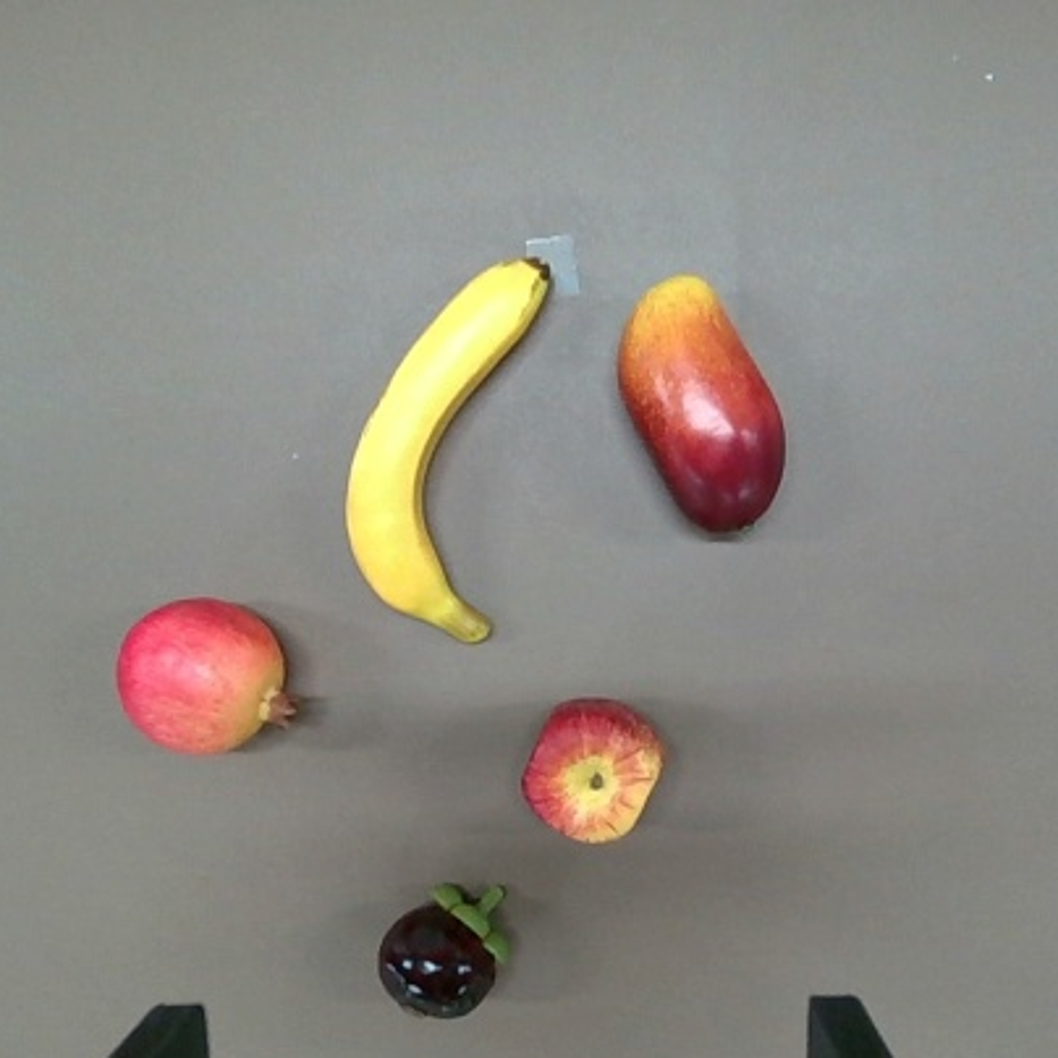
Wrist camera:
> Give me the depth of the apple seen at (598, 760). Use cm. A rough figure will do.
Close to 49 centimetres.
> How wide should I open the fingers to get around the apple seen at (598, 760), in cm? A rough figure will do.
I'd put it at 6 centimetres.
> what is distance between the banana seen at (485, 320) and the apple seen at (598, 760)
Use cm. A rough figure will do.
It's about 21 centimetres.
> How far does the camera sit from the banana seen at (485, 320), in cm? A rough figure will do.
Roughly 48 centimetres.
